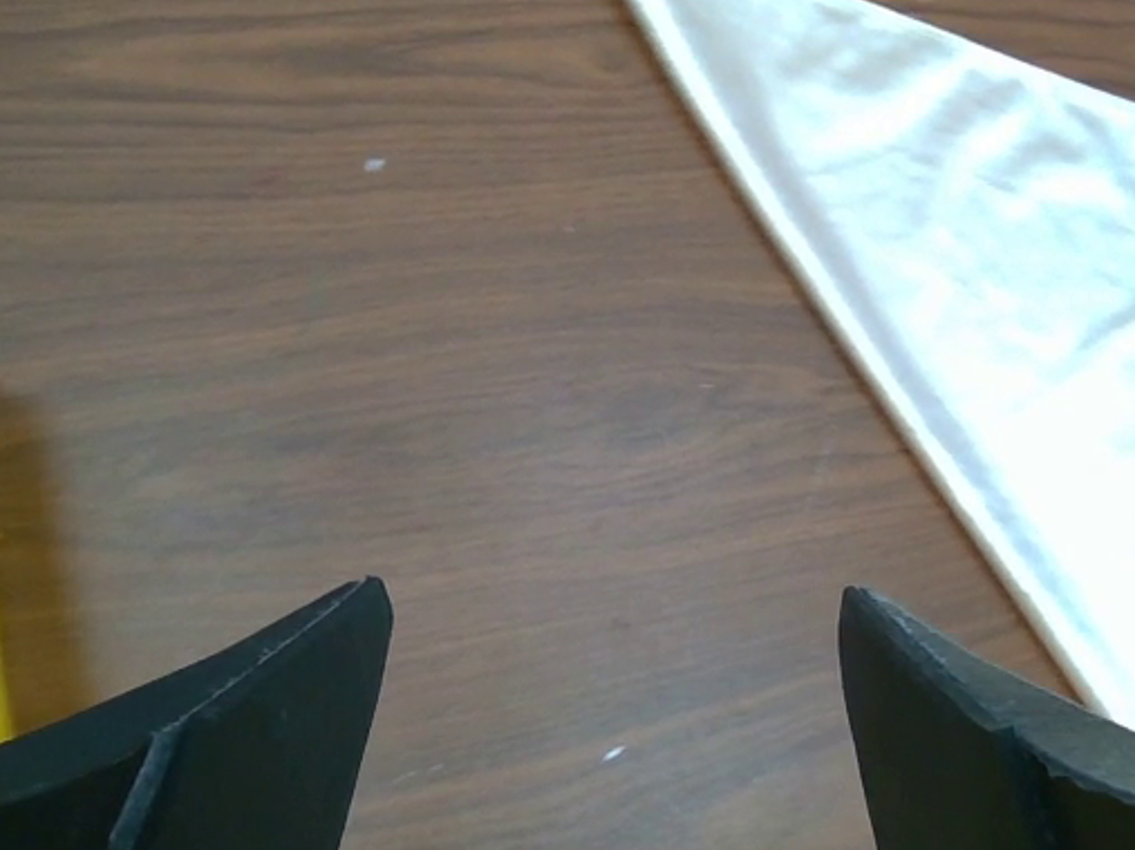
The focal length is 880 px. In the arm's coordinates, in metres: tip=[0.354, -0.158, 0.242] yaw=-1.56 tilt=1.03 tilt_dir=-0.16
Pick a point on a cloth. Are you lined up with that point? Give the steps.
Cloth: pixel (1064, 274)
Where the gripper would land if lowered straight down: (487, 604)
Error right in the image ≈ 0.300 m
Error up in the image ≈ 0.177 m
Image right, in the arm's axes = (cos(yaw), sin(yaw)) = (cos(-1.56), sin(-1.56)) = (0.011, -1.000)
Image up, in the arm's axes = (-sin(yaw), cos(yaw)) = (1.000, 0.011)
Move = error right × image right + error up × image up = 0.300 × (0.011, -1.000) + 0.177 × (1.000, 0.011) = (0.180, -0.298) m
New position = tip + move = (0.354, -0.158) + (0.180, -0.298) = (0.534, -0.456) m
Distance to move = √(0.180² + (-0.298)²) = 0.348 m
Lined up (within 0.02 m)? 0.348 ≥ 0.02, so no
